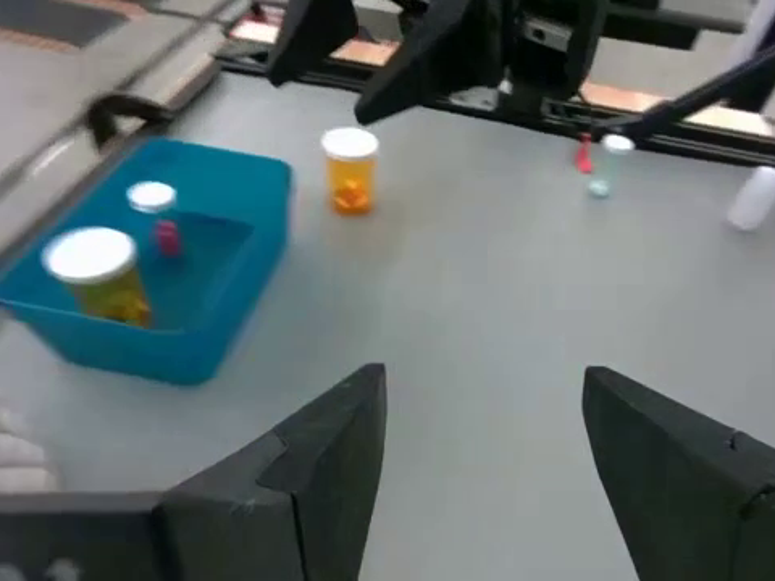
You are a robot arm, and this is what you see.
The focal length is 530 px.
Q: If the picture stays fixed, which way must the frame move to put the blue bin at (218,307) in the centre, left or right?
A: left
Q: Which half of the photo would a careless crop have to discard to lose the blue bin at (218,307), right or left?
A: left
